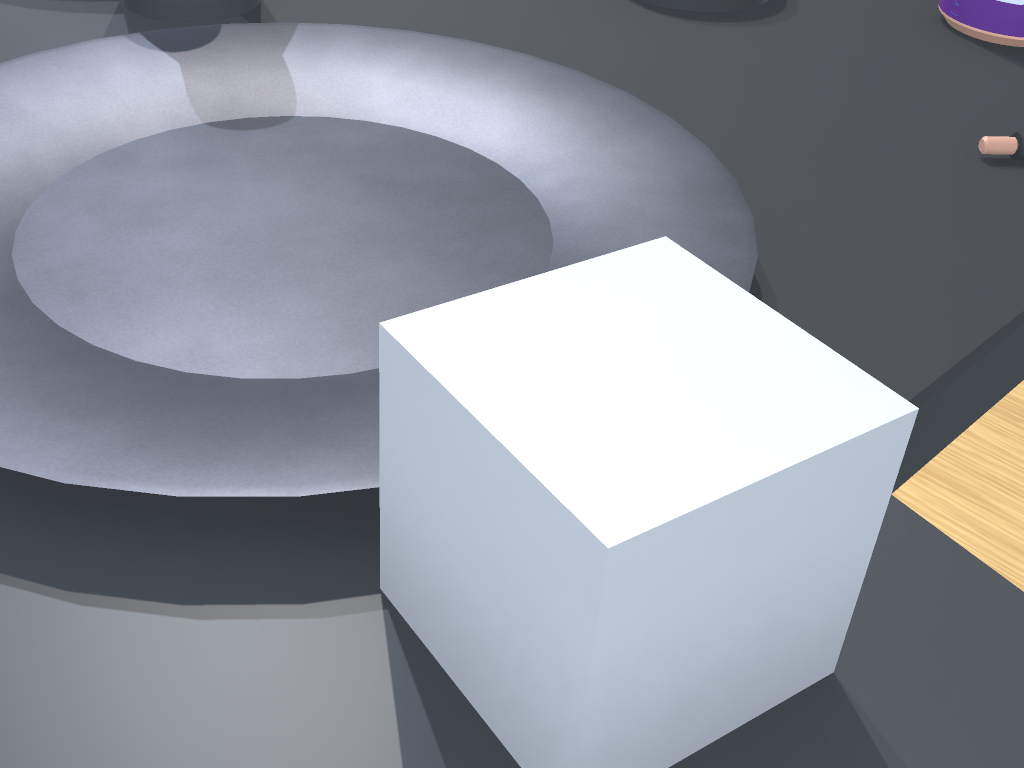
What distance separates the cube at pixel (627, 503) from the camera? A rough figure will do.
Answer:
Approx. 15 cm
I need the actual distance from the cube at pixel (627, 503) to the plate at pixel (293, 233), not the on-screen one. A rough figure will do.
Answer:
Approx. 18 cm
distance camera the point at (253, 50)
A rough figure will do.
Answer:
Approx. 39 cm
